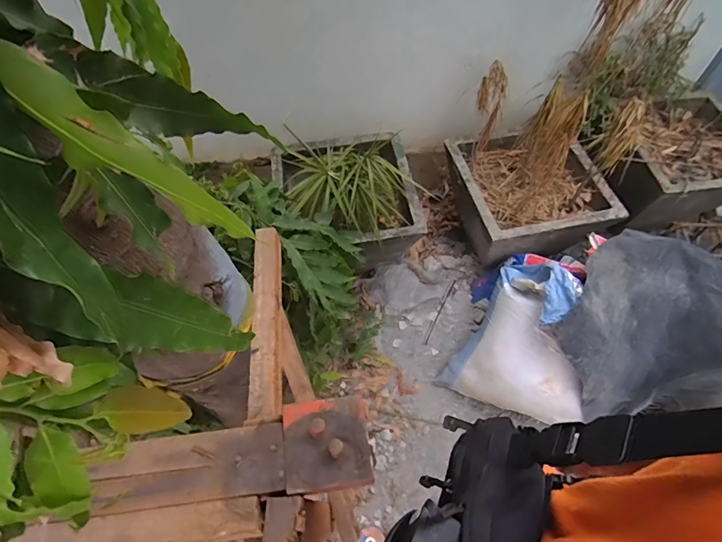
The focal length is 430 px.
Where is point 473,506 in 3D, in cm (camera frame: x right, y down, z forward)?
(9.1, 19.1, 35.1)

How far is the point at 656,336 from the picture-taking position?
1.232 metres

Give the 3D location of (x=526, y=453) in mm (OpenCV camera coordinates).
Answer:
(132, 146, 345)

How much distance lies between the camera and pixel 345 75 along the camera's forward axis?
68.68 inches

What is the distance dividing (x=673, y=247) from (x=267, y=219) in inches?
44.34

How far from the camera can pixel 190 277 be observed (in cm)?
47.3

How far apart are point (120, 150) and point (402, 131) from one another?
6.146 ft

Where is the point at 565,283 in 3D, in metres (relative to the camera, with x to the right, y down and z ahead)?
(0.538, 0.034, 1.136)

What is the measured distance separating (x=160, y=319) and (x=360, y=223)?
106.2 centimetres

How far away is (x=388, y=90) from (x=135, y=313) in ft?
5.518

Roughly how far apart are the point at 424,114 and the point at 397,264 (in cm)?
65.0

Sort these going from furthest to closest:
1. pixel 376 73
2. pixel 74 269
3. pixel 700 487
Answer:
pixel 376 73 → pixel 700 487 → pixel 74 269

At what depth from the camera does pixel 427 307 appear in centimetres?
152.8

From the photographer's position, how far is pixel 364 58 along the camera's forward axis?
64.68 inches

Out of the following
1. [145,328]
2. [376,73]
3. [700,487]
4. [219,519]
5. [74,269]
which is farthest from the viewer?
[376,73]

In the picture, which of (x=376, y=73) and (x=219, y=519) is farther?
(x=376, y=73)

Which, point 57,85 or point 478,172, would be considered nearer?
point 57,85

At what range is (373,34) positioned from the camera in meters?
1.540

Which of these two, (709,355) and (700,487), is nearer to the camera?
(700,487)

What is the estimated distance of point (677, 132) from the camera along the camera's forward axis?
4.832 ft

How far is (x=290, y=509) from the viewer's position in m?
0.477

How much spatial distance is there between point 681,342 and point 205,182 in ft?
4.283

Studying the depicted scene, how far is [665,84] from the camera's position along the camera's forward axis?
4.851 ft
